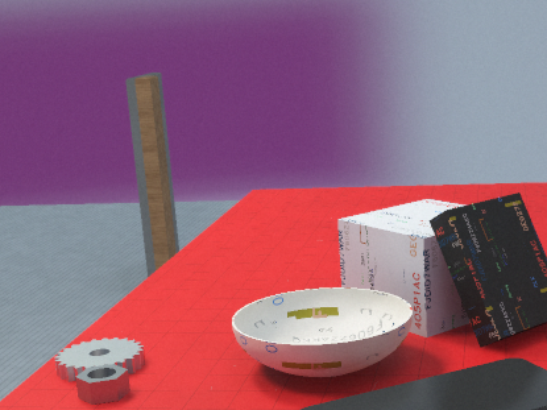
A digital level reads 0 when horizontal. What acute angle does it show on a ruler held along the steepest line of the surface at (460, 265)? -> 89°
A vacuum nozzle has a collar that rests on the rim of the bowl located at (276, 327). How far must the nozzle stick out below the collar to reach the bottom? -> 2.6 cm
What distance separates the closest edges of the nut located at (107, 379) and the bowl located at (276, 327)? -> 6.5 cm
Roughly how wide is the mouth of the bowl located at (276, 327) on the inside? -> 10.6 cm
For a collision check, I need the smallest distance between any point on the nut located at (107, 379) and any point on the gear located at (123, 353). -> 0.8 cm
